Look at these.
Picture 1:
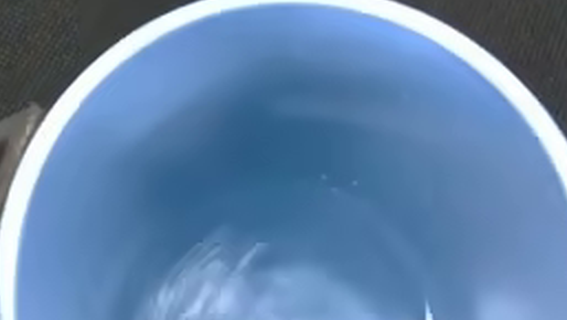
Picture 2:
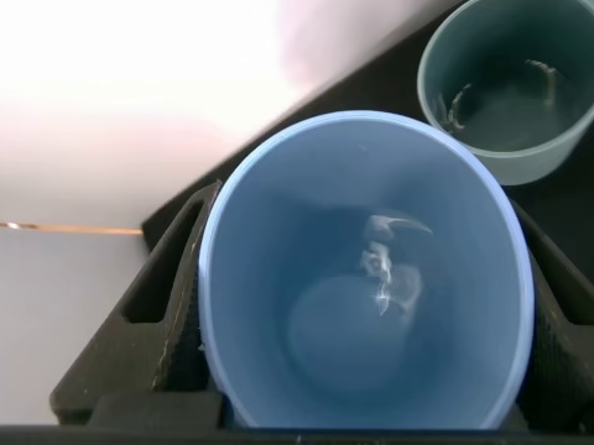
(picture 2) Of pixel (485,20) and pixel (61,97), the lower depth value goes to pixel (485,20).
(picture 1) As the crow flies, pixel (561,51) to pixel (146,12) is 12.3 cm.
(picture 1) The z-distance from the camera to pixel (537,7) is 22.4 cm.
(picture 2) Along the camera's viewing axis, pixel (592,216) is 21.5 cm out.
